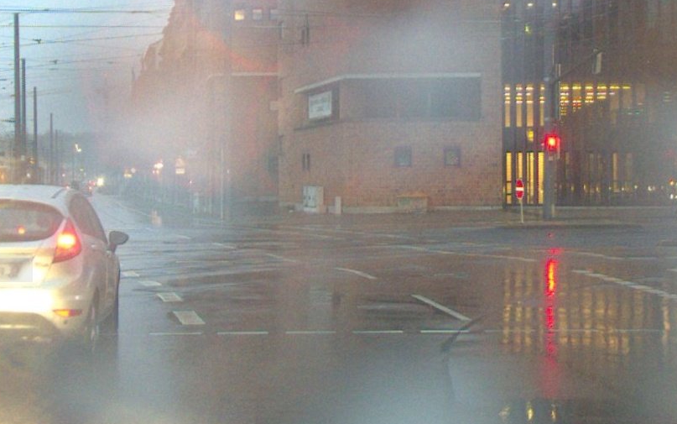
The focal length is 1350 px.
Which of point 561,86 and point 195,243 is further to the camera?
point 195,243

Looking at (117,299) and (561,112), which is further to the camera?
(561,112)

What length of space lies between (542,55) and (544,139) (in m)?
8.66

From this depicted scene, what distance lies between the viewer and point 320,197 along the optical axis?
71137mm

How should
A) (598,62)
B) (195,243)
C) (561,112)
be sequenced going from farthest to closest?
(195,243) > (561,112) > (598,62)

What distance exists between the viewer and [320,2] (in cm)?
7191

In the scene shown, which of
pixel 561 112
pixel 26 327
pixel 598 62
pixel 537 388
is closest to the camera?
pixel 537 388

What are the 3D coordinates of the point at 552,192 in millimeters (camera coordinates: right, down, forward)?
(9244, -787, 58408)

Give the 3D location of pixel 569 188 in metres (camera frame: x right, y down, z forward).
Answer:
(11.11, -1.06, 65.01)

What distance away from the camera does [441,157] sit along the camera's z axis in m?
66.5

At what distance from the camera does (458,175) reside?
218 feet

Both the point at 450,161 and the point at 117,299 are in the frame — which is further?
the point at 450,161

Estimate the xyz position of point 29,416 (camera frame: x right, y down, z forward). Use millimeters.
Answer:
(-2422, 1530, 10736)

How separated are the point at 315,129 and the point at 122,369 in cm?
6343

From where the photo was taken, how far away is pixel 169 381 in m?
10.8

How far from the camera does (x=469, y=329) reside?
13956 mm

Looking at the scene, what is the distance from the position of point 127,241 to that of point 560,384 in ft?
11.8

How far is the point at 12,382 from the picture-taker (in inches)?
420

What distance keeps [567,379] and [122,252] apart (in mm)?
3667

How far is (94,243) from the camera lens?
10994 mm

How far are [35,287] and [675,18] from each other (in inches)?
1348

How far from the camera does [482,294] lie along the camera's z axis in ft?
218

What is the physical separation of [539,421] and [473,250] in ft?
69.7
